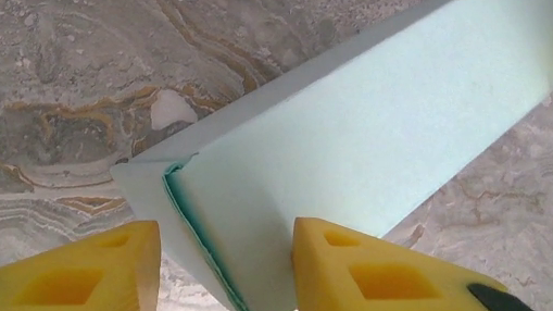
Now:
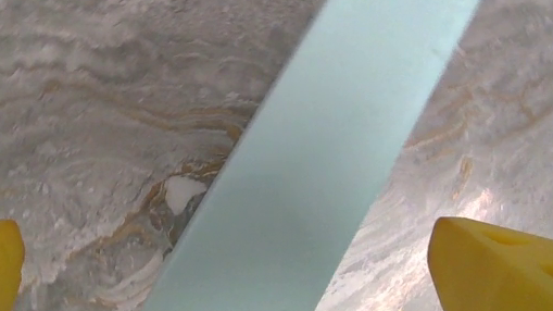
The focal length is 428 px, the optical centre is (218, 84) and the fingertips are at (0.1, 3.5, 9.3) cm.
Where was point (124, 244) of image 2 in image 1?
[82, 126]
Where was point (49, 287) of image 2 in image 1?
out of view
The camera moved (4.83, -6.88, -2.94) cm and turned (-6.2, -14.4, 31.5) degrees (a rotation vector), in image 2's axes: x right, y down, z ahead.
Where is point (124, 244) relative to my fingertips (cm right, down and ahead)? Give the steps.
In image 1: (82, 126)
Lens distortion: small
With the camera's turn undone = (82, 126) rotated by (6.2, 14.4, -31.5) degrees = (217, 114)
Disparity in y = 114 - 244 = -130 px
Pixels from centre = 114 - 84 = 30 px
Depth = (focal length * move down - pixels from centre * move ahead) / disparity = (428 * (-6.88) - 30 * (-2.94)) / (-130) = (-2944.64 - (-88.2)) / (-130) = -2856.44 / (-130) = 22.0 cm
Right of the camera = (x - centre x) * depth / focal length = (124 - 218) * 22.0 / 428 = -4.8 cm
Down from the camera = (y - centre y) * depth / focal length = (244 - 84) * 22.0 / 428 = 8.2 cm
Offset = (right, down, depth) - fingertips = (-4.8, 8.2, 22.0) - (0.1, 3.5, 9.3) = (-4.9, 4.7, 12.7) cm
Between the fingers? no
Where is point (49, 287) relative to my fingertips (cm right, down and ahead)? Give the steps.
In image 1: out of view, so can't triangulate
Depth by eye ≈ 21.7 cm
Right of the camera ≈ -8.7 cm
Down from the camera ≈ 10.4 cm
Offset = (right, down, depth) - fingertips = (-8.7, 10.4, 21.7) - (0.1, 3.5, 9.3) = (-8.8, 6.9, 12.4) cm
Between the fingers? no
